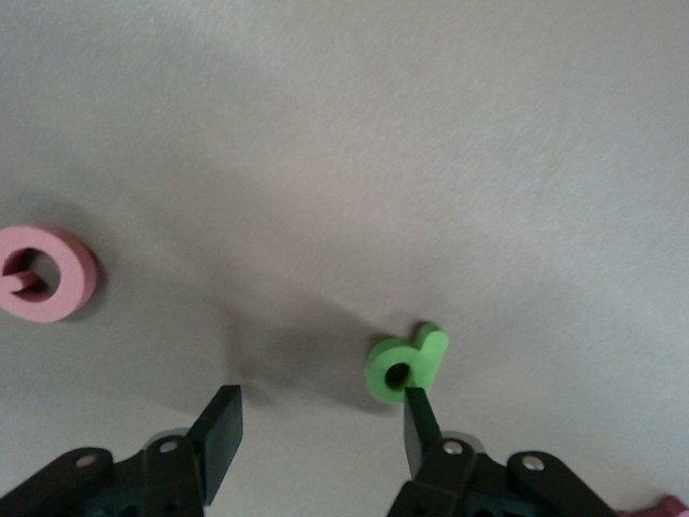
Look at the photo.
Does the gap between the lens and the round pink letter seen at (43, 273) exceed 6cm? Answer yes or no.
Yes
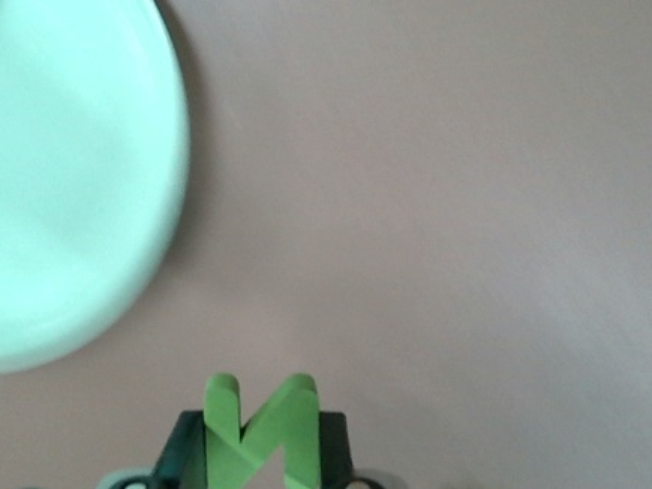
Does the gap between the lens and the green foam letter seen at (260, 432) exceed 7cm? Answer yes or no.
Yes
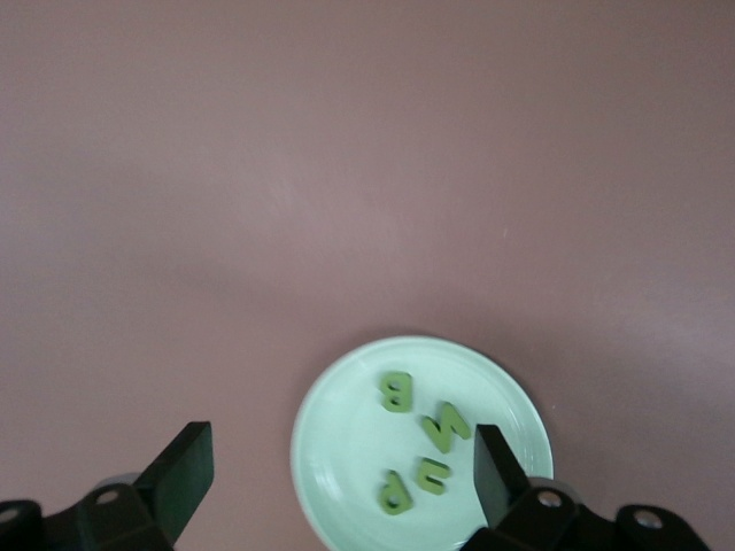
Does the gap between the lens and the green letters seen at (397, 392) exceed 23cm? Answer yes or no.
Yes
